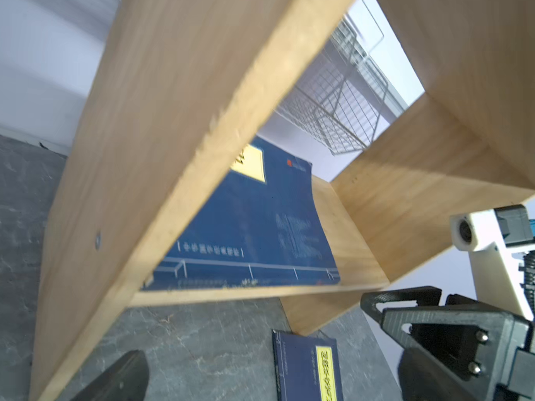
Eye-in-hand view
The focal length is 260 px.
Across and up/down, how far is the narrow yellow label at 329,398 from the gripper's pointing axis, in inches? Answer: right by 4.3 / down by 14.8
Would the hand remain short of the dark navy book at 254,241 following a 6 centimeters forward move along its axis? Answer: Yes
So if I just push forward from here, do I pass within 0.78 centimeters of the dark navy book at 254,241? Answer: No
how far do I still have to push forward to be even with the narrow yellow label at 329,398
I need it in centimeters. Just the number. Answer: 20.8
